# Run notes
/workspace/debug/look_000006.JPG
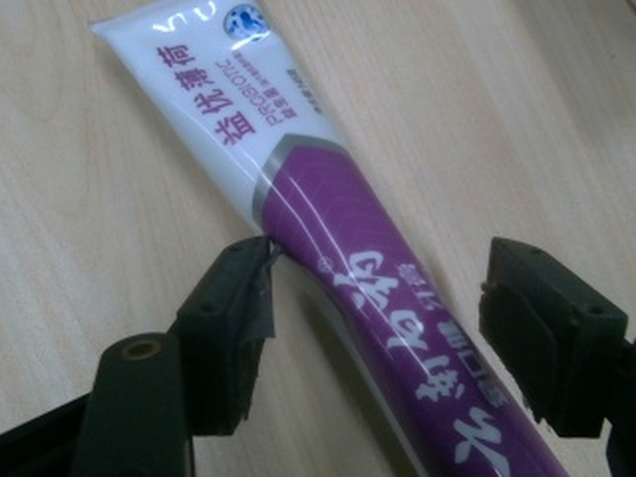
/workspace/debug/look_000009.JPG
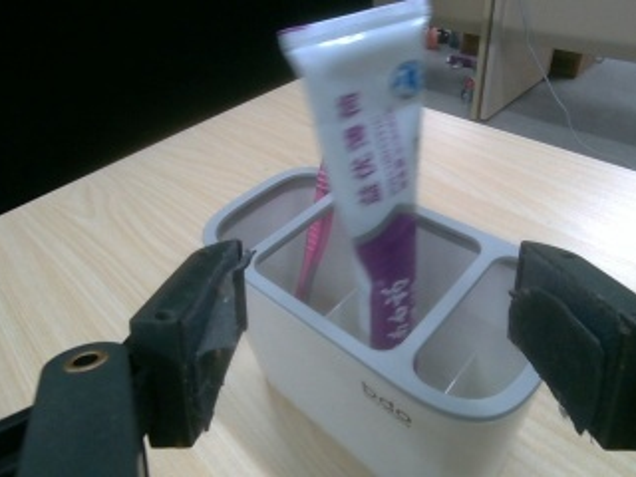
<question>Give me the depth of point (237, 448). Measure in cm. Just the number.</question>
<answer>23.8</answer>
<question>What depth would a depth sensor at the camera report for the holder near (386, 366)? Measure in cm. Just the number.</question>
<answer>13.7</answer>
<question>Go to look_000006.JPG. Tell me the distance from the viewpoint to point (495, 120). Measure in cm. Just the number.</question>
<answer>13.4</answer>
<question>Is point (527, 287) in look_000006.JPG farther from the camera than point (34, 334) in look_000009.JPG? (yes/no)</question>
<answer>No</answer>
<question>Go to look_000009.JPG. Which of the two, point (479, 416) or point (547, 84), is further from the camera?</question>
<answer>point (547, 84)</answer>
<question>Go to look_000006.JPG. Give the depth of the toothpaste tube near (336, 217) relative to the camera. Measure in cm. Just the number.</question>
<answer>9.6</answer>
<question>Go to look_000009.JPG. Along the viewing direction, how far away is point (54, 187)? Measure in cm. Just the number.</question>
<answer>50.2</answer>
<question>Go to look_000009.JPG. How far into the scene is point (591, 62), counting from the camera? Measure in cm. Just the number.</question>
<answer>192.8</answer>
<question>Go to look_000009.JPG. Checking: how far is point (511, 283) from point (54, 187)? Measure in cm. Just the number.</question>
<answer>50.7</answer>
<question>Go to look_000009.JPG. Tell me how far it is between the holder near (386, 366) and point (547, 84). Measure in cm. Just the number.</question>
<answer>210.2</answer>
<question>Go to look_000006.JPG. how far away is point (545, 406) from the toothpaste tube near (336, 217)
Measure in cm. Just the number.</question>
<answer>5.4</answer>
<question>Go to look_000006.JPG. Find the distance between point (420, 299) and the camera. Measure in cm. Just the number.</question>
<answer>9.3</answer>
